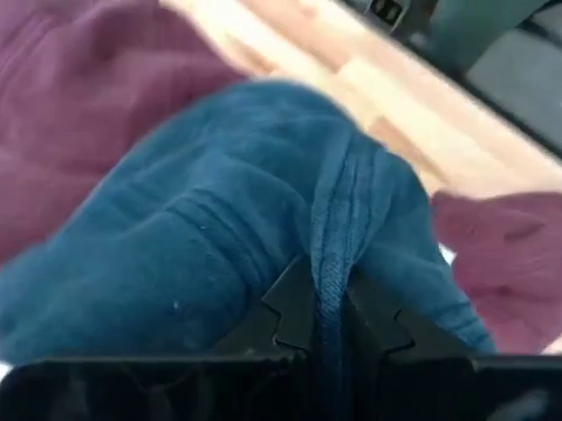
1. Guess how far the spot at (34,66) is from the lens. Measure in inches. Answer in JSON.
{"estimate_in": 7.0}
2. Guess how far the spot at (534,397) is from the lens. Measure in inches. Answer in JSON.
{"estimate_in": 1.4}
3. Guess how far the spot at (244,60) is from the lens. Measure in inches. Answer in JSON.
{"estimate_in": 17.4}
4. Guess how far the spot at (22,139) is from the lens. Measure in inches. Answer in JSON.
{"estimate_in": 7.1}
